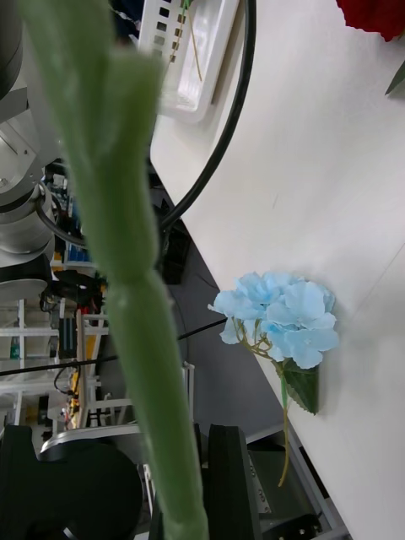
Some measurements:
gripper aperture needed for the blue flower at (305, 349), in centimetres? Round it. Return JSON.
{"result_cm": 4}

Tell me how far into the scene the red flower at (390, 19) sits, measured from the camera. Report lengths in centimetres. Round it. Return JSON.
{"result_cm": 24}

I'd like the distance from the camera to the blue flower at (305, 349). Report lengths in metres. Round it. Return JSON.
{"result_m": 0.27}

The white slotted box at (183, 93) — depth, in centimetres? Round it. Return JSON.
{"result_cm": 74}

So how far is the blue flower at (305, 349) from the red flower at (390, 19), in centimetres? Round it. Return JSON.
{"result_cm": 26}

